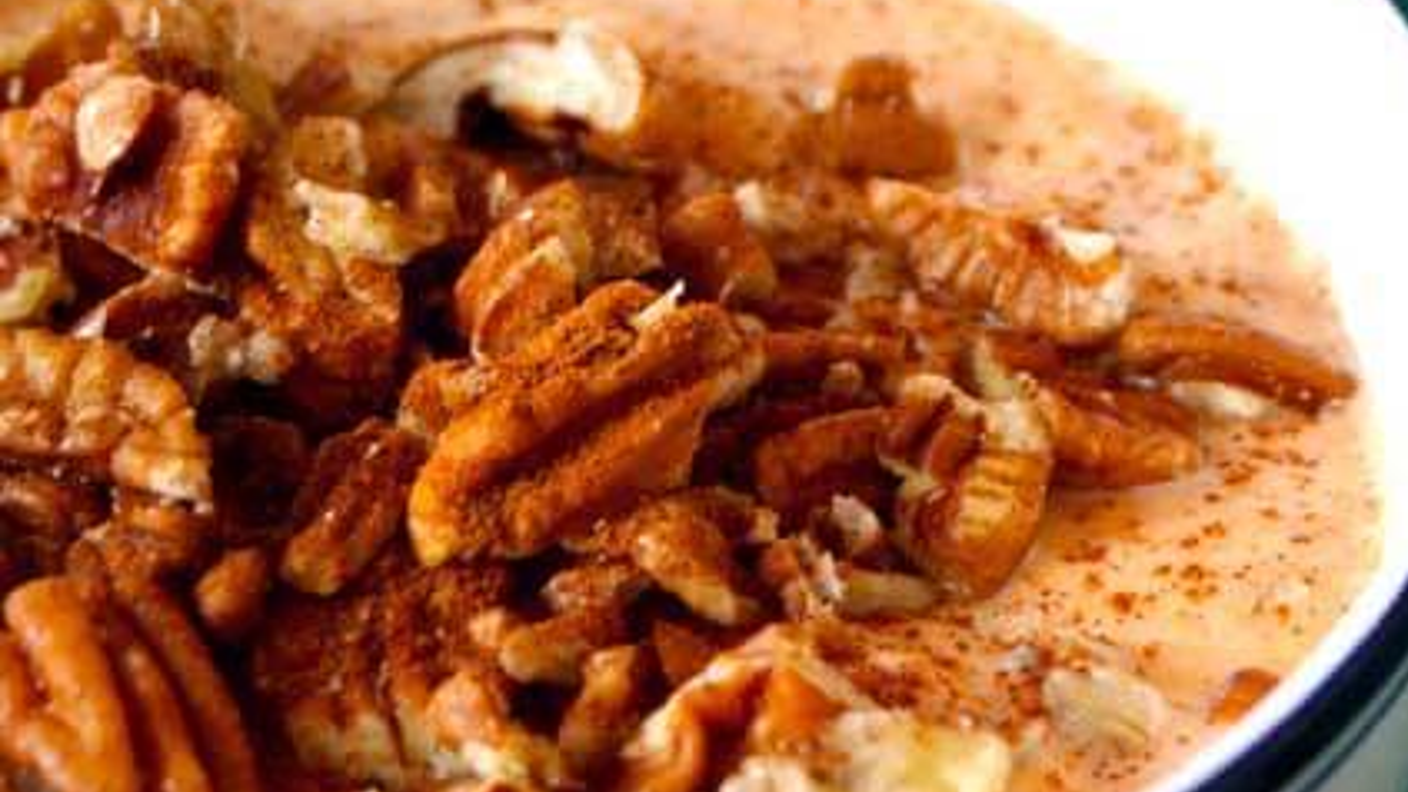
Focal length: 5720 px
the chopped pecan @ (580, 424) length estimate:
2.6 cm
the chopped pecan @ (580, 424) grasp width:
1.2 cm
